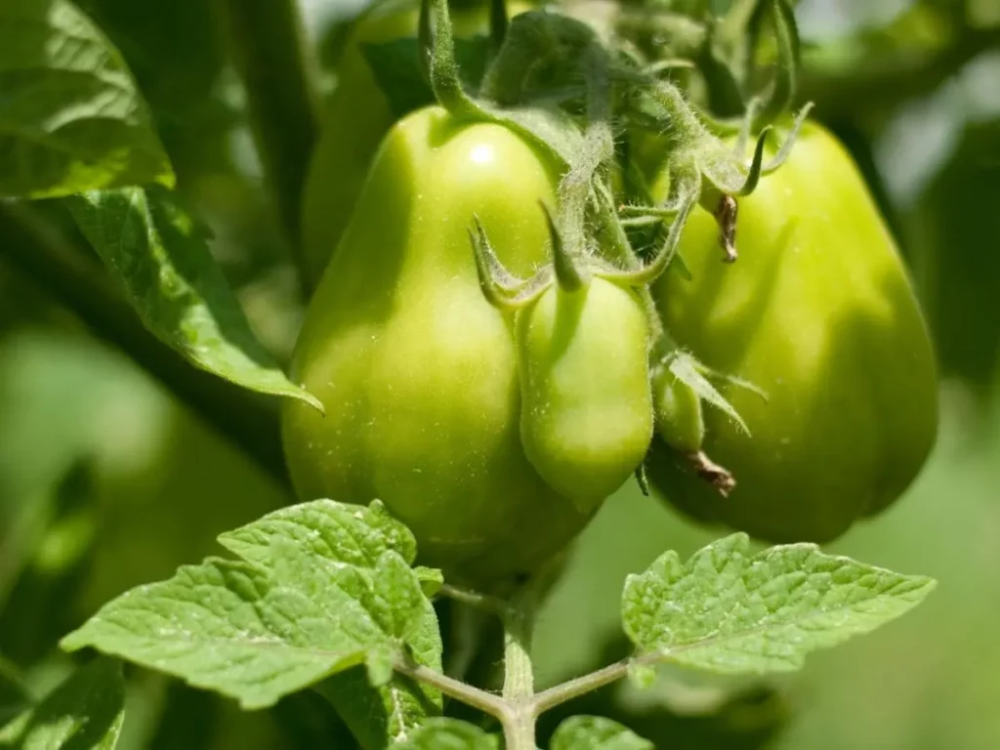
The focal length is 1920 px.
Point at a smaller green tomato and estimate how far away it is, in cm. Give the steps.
Position in the image: (802, 356)
Endpoints: (799, 539), (808, 122)
Span in pixels = √((808 - 799)² + (539 - 122)²) = 417 px
True span ≈ 7.1 cm
Distance = focal length × true span / span in pixels = 1920 × 7.1 / 417 = 32.7 cm
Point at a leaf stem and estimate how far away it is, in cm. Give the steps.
Position in the image: (456, 689)
Endpoints: (396, 662), (509, 713)
Span in pixels = √((509 - 396)² + (713 - 662)²) = 124 px
True span ≈ 1.7 cm
Distance = focal length × true span / span in pixels = 1920 × 1.7 / 124 = 26.3 cm
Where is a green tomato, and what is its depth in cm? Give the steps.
Position in the image: (430, 351)
Endpoints: (430, 107), (438, 563)
Span in pixels = √((438 - 430)² + (563 - 107)²) = 456 px
True span ≈ 7.0 cm
Distance = focal length × true span / span in pixels = 1920 × 7.0 / 456 = 29.5 cm
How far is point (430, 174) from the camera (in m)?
0.30
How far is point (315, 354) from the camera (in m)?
0.31
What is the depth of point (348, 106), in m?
0.36
